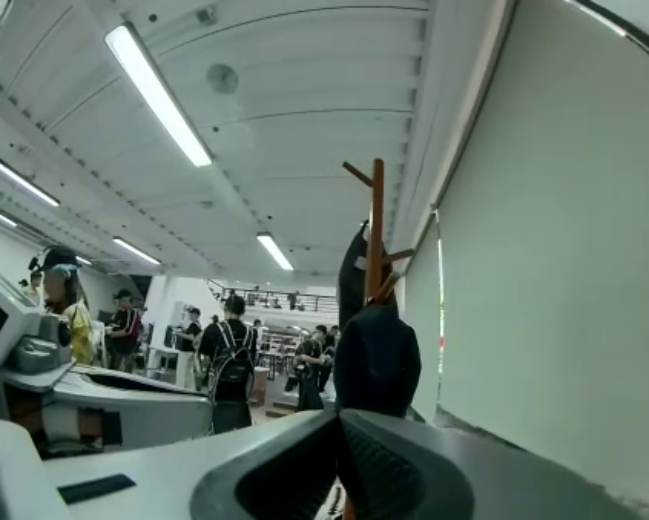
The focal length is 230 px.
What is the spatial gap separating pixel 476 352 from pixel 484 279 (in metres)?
0.38

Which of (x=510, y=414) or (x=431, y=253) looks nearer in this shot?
(x=510, y=414)

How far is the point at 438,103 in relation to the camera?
1250 mm

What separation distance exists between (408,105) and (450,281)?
1294mm

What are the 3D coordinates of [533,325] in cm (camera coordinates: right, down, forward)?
(73.2, 20.4, 61.7)

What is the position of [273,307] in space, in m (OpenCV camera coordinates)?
(-1.070, 0.979, 4.744)

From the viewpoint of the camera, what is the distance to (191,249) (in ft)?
14.30

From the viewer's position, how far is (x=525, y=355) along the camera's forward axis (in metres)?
0.62

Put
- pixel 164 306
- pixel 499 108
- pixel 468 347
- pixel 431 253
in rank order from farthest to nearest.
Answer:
pixel 164 306 > pixel 431 253 > pixel 468 347 > pixel 499 108

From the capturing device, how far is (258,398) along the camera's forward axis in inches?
149.96

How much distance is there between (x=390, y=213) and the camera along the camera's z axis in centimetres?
271.3

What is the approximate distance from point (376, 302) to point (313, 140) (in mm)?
1887

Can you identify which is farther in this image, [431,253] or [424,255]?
[424,255]

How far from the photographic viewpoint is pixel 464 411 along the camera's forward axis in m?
0.98

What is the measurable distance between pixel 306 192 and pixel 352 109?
113.6cm

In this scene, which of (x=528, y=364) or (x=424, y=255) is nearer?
(x=528, y=364)

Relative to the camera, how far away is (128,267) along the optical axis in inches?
184.03

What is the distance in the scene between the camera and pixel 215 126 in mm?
1843

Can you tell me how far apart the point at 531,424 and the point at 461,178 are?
1.45m

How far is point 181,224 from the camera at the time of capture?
3.52 meters

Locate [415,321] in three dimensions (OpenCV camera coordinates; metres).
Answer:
(1.046, 0.689, 2.489)

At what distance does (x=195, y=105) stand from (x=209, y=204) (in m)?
1.52

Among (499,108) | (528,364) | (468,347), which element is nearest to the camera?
(528,364)
